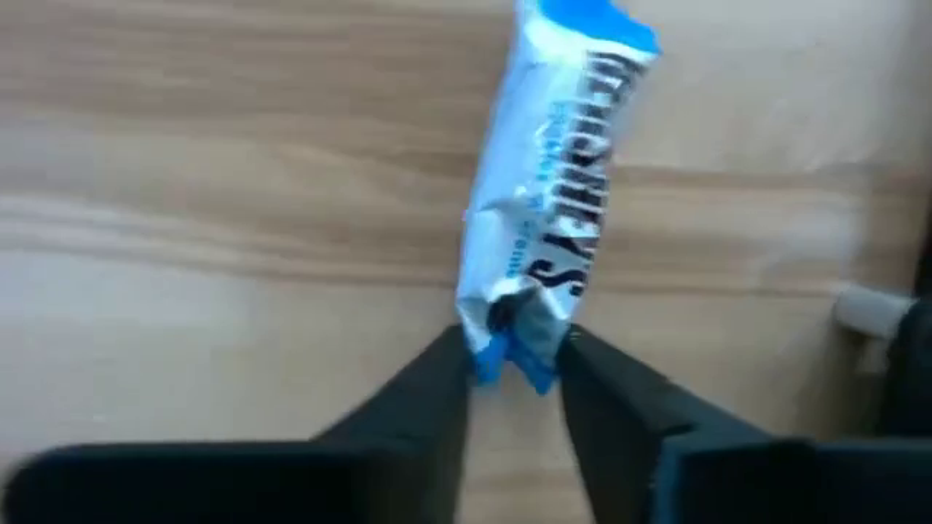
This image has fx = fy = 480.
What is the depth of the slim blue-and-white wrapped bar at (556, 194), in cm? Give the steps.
Actual span ≈ 2.5 cm
Opposite edges: (477, 176), (605, 206)
Apparent span = sqrt((605 - 477)^2 + (206 - 176)^2) = 131 px
Distance from the camera = focal length * actual span / apparent span = 480 * 2.5 / 131 = 9.2 cm
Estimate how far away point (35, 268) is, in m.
0.109
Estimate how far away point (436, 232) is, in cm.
11.4
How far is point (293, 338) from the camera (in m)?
0.116
